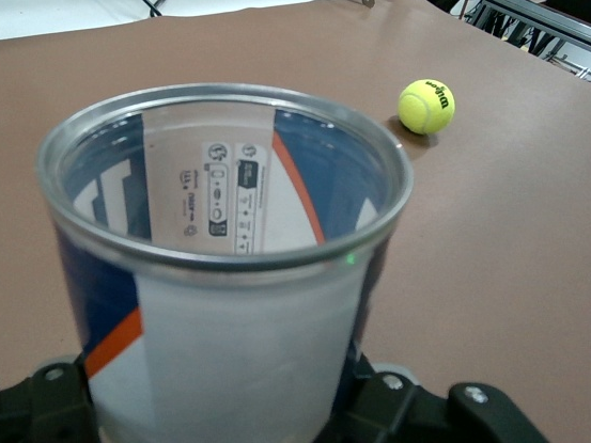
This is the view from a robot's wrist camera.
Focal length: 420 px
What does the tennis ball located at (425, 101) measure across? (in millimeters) 64 mm
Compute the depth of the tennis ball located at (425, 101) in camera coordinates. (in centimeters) 49.2 cm
